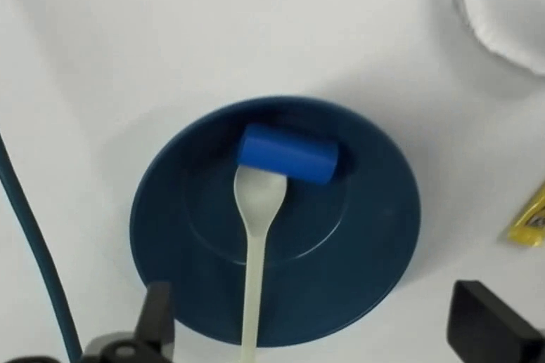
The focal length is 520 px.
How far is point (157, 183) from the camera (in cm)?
30.8
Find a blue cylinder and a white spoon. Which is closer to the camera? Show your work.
Blue cylinder: at (288, 154), depth ≈ 31.9 cm
White spoon: at (255, 259), depth ≈ 36.7 cm
Comparison: 31.9 < 36.7
Answer: blue cylinder
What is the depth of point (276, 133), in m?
0.320
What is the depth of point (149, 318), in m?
0.131
